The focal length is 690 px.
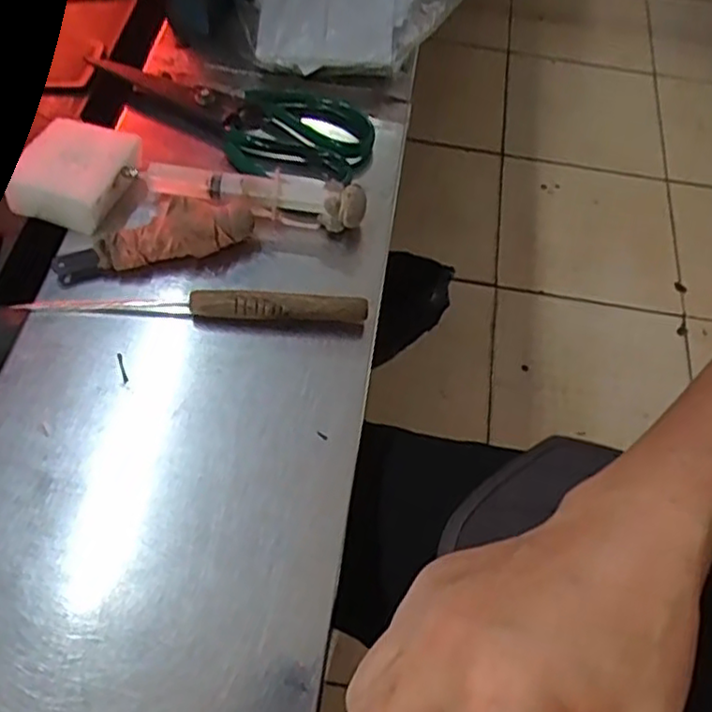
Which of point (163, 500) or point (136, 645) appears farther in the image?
point (163, 500)

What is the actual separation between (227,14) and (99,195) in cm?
21.3

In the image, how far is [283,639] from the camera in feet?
1.027

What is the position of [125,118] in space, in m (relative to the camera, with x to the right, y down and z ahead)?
(-0.165, -0.170, 0.491)

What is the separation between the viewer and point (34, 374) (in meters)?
0.374

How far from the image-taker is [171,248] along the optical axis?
1.340ft

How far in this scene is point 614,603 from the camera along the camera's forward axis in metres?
0.204

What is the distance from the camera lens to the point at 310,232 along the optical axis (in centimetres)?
44.7

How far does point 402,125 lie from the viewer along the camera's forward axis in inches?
20.05

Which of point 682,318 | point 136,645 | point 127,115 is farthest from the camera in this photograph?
point 682,318

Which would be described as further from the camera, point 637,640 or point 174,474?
point 174,474

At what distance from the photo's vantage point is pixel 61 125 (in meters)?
0.437

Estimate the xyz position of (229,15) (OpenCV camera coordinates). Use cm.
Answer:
(-9.9, -26.5, 53.4)

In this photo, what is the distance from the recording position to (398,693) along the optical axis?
0.210 metres

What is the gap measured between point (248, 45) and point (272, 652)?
0.434m

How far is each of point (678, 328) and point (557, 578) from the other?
142.6 centimetres

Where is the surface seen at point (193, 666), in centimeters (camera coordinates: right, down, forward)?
(-7.2, 13.8, 30.5)

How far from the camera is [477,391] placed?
1365 mm

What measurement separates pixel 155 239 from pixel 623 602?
0.315 meters

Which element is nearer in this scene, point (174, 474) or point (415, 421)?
point (174, 474)

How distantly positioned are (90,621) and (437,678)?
0.182m

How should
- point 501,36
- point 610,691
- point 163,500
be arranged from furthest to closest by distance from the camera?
point 501,36 > point 163,500 > point 610,691

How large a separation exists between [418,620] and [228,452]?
16.4 centimetres
